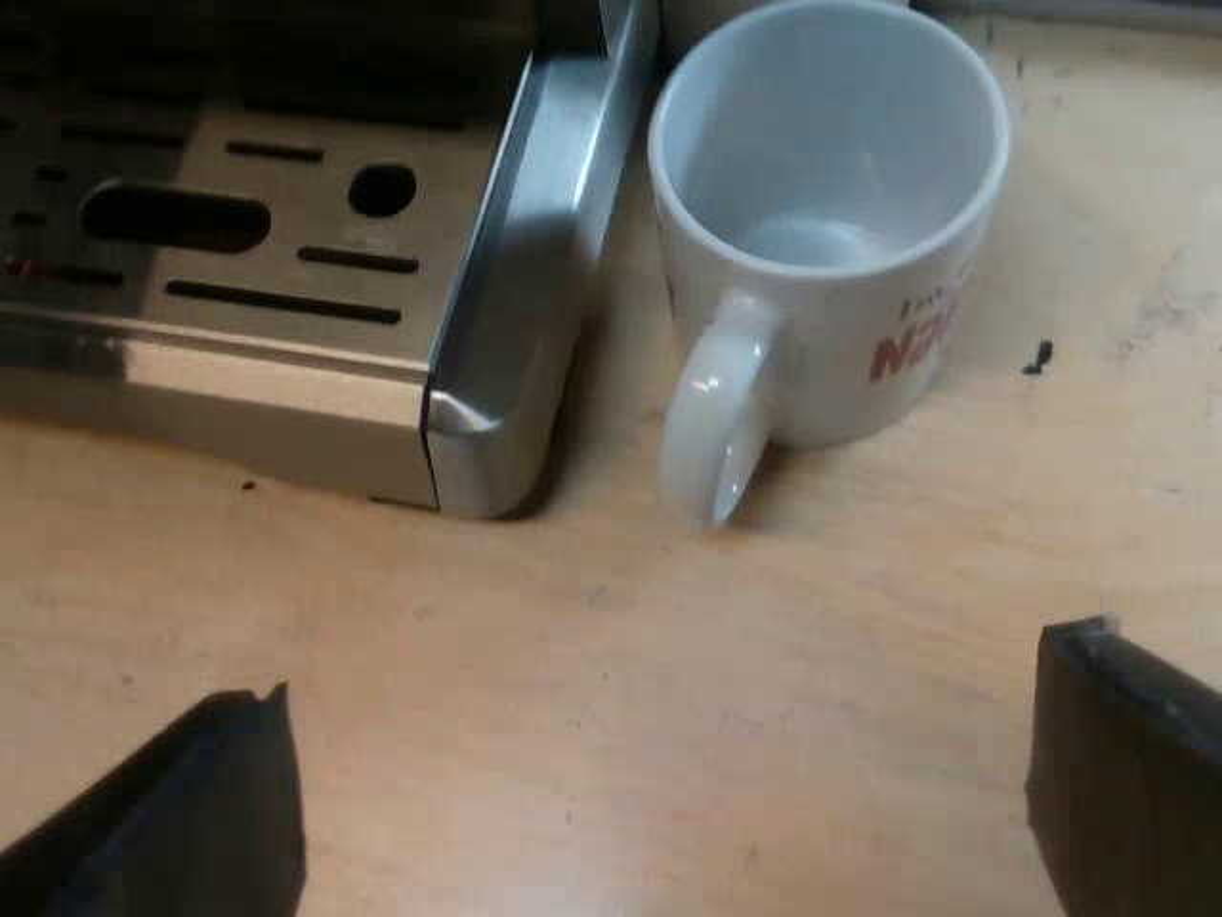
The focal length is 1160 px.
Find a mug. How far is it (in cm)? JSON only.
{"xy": [821, 211], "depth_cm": 35.2}
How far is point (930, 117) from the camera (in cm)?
29.4
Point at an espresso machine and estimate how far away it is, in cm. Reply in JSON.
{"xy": [287, 249], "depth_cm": 31.7}
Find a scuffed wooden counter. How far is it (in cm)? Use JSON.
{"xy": [573, 650], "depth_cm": 32.5}
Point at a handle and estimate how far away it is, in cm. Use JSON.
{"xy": [722, 411], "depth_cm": 26.3}
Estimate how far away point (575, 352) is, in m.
0.363
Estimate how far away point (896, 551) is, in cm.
32.8
